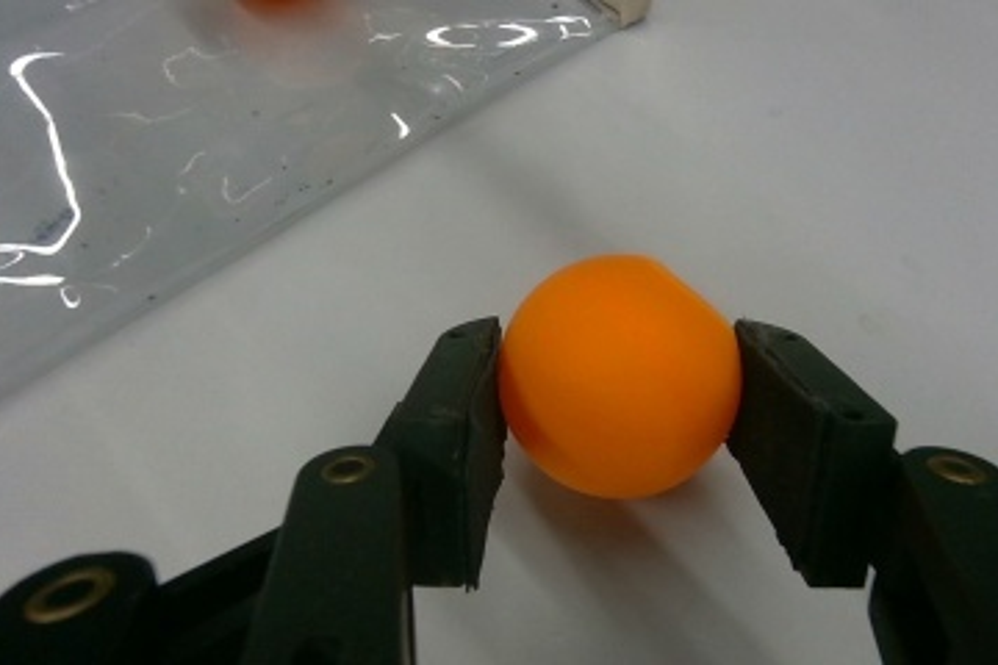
The orange ball located at 619,356 is how far from the camera?
a) 0.048m
b) 0.074m
b
Would you mind estimating how wide the orange ball located at 619,356 is?
a) 0.019m
b) 0.012m
c) 0.033m
d) 0.007m
c
